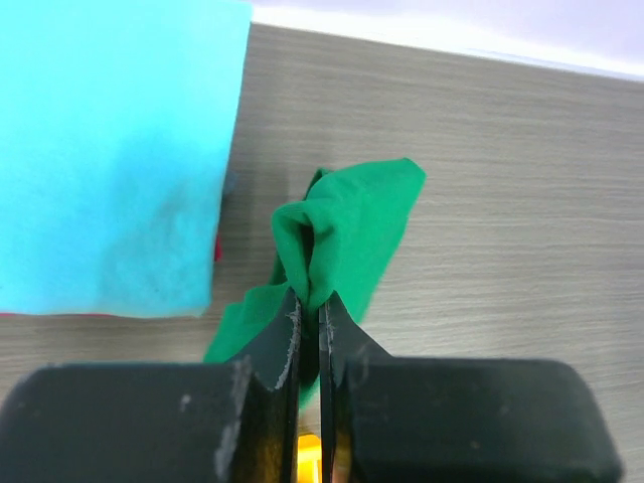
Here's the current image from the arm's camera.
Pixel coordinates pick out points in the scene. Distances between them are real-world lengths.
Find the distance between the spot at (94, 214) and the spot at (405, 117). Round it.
35 cm
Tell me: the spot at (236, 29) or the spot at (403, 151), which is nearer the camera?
the spot at (236, 29)
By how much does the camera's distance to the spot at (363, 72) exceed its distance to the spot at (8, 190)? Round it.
22 cm
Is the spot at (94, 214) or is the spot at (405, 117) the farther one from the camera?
the spot at (405, 117)
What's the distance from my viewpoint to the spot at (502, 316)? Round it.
47 cm
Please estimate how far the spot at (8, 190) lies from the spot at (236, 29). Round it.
17 cm
